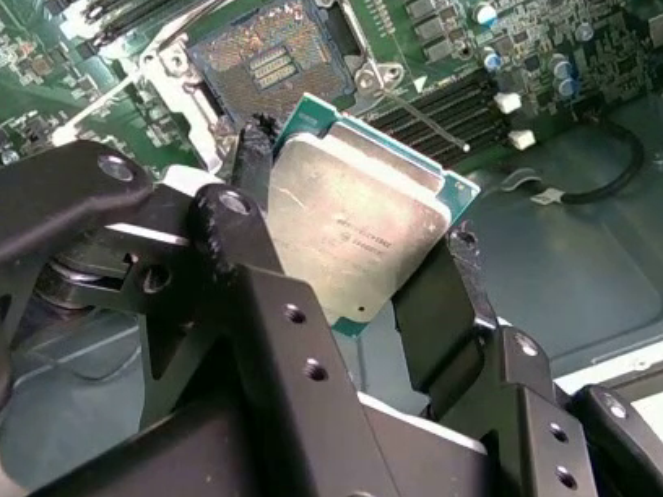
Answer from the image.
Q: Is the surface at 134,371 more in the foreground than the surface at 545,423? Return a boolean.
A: False
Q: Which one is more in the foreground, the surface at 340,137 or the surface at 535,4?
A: The surface at 340,137.
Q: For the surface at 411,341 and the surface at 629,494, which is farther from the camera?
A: The surface at 411,341.
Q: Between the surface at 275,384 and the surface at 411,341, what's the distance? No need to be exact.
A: 0.07m.
